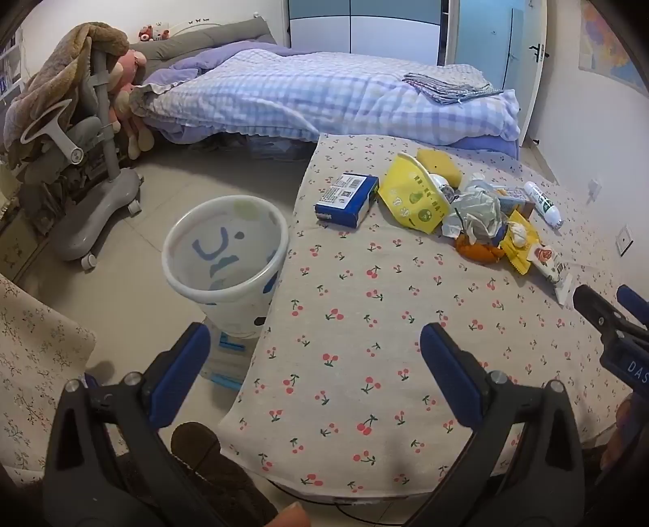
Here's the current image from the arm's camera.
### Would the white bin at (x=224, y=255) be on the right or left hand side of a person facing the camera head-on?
right

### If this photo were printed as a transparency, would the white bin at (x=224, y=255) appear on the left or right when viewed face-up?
left

